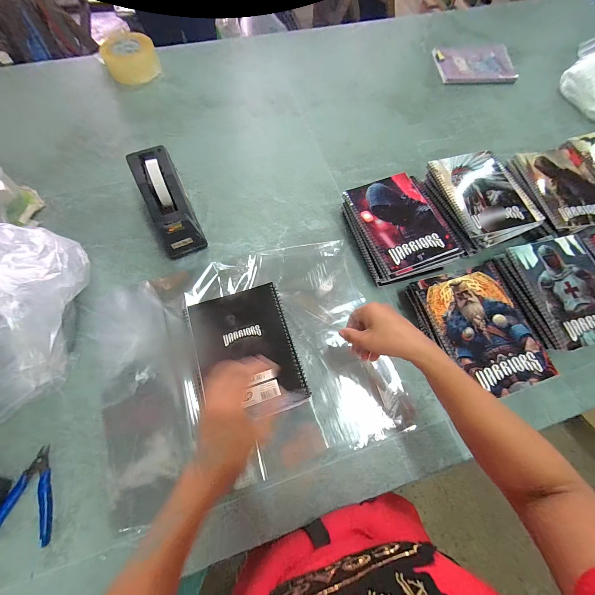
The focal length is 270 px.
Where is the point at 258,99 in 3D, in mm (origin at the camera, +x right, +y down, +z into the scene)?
(-111, -558, 753)

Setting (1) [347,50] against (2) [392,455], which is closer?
(2) [392,455]

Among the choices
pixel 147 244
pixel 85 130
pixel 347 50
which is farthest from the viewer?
pixel 347 50

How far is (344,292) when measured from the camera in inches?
20.84

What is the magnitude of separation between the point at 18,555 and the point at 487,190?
98.9 centimetres

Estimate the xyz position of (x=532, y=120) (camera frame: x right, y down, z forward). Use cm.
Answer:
(63.6, -47.9, 72.2)

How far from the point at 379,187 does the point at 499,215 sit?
24.6 cm

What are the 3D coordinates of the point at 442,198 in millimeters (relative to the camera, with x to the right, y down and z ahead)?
(306, -208, 561)

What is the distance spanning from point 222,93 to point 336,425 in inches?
35.06

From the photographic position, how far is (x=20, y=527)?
378 mm

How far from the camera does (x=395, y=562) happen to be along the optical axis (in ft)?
0.735

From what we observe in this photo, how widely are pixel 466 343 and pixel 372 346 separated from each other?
204 millimetres

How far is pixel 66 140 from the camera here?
2.202 ft

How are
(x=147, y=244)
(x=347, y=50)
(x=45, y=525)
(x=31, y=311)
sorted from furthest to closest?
(x=347, y=50), (x=147, y=244), (x=45, y=525), (x=31, y=311)

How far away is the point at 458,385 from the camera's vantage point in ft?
0.948

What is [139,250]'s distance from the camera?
1.803 ft

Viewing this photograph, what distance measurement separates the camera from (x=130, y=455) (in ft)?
1.346

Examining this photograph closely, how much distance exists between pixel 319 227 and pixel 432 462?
47.7cm

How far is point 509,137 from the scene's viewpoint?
70.1 cm

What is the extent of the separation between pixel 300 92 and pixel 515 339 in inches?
31.99

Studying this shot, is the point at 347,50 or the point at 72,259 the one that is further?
the point at 347,50

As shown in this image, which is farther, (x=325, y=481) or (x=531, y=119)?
(x=531, y=119)

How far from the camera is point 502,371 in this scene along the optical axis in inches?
16.45
